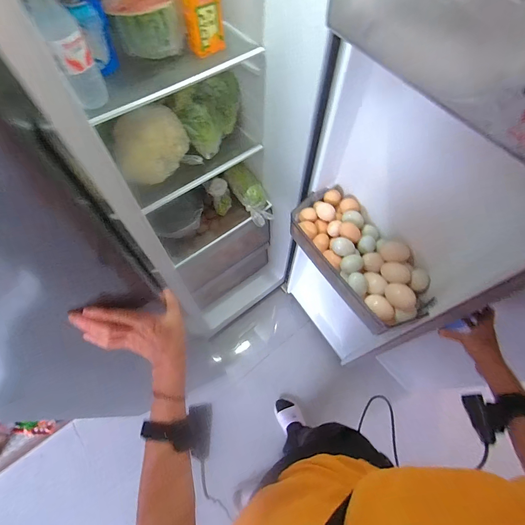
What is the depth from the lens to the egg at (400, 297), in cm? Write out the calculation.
Edges: (385, 297), (416, 297)
Real size across the view ≈ 6.3 cm
Apparent size = 416 - 385 = 31 px
Focal length ≈ 290 px
Distance = focal length · real size / apparent size = 290 · 6.3 / 31 = 58.9 cm
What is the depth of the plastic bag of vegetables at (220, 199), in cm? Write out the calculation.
Edges: (213, 178), (227, 212)
Real size across the view ≈ 12.8 cm
Apparent size = √((227 - 213)² + (212 - 178)²) = 37 px
Distance = focal length · real size / apparent size = 290 · 12.8 / 37 = 100.3 cm
